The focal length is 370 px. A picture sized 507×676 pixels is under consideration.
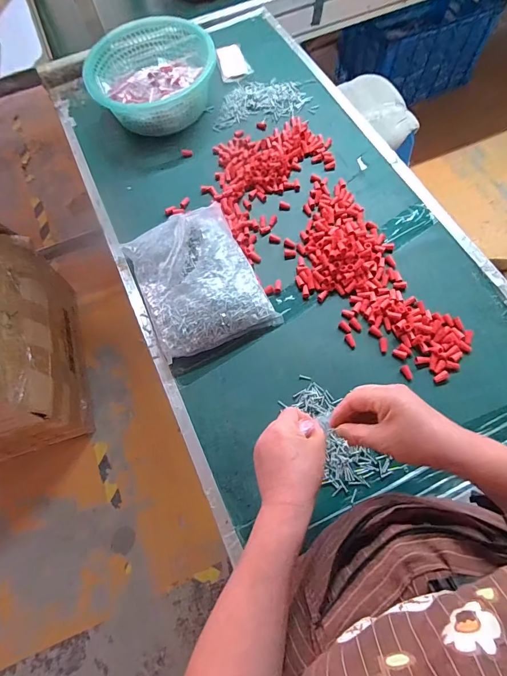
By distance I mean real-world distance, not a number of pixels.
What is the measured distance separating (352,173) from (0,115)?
7.195 ft

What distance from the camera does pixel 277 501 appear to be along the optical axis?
37.4 centimetres

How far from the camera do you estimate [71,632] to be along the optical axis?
3.714 ft

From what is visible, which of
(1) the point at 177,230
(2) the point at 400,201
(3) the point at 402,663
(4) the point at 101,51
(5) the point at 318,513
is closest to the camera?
(3) the point at 402,663

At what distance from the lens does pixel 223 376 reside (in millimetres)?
617

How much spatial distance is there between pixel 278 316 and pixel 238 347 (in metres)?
0.09

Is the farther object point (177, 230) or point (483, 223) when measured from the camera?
point (483, 223)

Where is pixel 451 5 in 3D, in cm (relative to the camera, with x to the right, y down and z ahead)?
(87.7, -147.1, 163.1)

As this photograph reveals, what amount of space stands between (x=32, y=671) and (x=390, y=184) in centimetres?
162.5

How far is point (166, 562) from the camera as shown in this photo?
118.0 centimetres

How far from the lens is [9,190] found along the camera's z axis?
5.894ft

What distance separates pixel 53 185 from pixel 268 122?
4.793 ft

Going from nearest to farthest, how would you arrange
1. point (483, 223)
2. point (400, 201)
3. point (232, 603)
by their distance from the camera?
point (232, 603), point (400, 201), point (483, 223)

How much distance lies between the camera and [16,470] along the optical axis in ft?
4.28

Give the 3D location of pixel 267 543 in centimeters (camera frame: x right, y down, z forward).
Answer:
(1.3, 19.7, 35.3)

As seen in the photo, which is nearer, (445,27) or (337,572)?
(337,572)

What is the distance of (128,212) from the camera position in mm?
758

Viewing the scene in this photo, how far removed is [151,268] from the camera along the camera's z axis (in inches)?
26.36

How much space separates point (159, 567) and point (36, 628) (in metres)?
0.40

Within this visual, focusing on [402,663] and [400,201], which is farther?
[400,201]

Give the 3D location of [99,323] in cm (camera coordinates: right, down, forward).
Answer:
(-62.9, -5.9, 150.3)

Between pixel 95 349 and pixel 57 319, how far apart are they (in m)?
0.24

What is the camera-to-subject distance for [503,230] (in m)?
1.57
